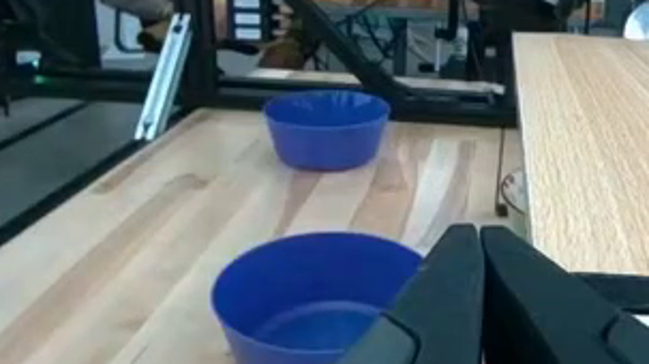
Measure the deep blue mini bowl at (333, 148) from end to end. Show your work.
Real size ≈ 10.0 cm
Edges: (270, 130), (382, 130)
Apparent size = 382 - 270 = 112 px
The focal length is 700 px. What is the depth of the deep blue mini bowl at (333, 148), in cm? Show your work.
Depth = focal length * real size / apparent size = 700 * 10.0 / 112 = 62.5 cm
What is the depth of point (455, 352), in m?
0.067
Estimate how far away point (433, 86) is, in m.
0.837
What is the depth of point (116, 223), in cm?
51.9
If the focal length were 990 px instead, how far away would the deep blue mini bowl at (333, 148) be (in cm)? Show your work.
Depth = focal length * real size / apparent size = 990 * 10.0 / 112 = 88.4 cm
